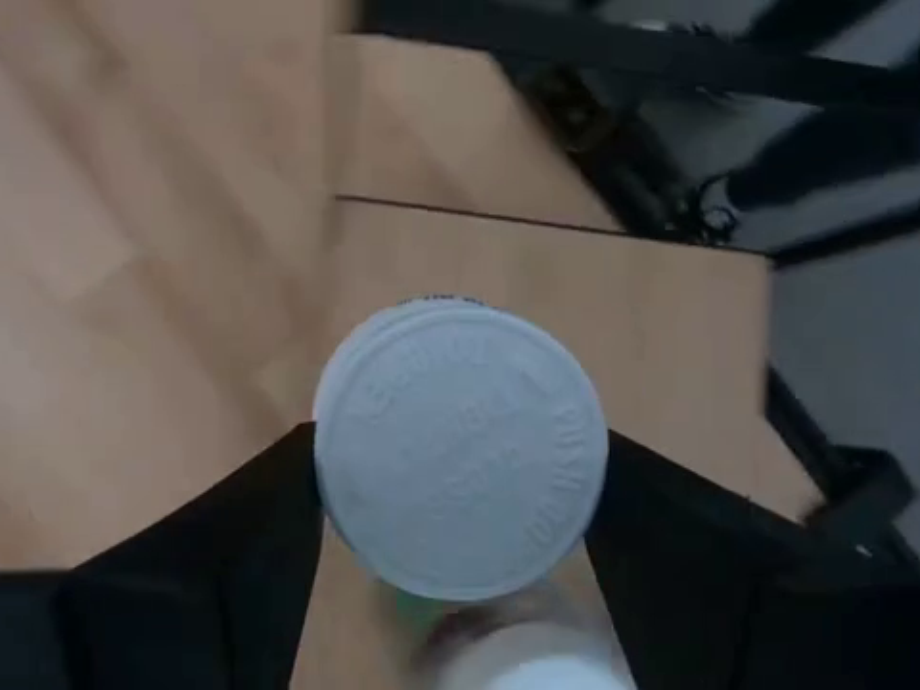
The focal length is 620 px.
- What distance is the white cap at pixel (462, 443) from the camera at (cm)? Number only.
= 8.7
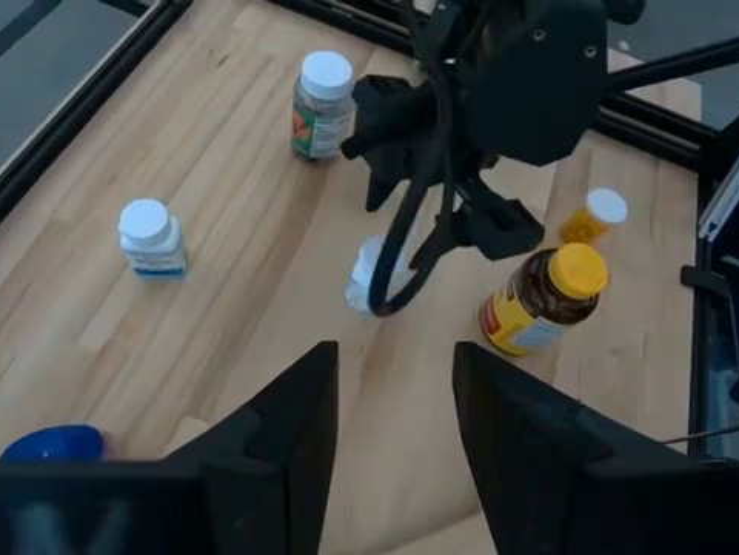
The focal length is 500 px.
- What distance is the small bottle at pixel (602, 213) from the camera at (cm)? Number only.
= 53.2
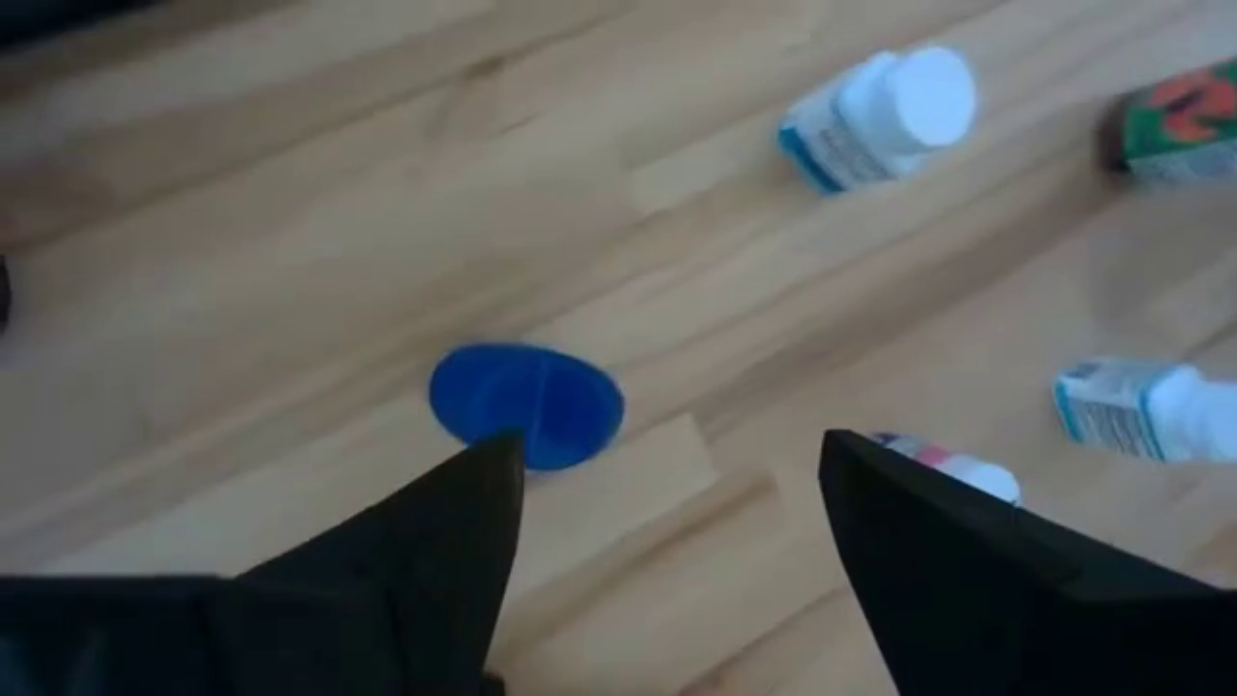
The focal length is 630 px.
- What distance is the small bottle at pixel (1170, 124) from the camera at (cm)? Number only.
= 34.2
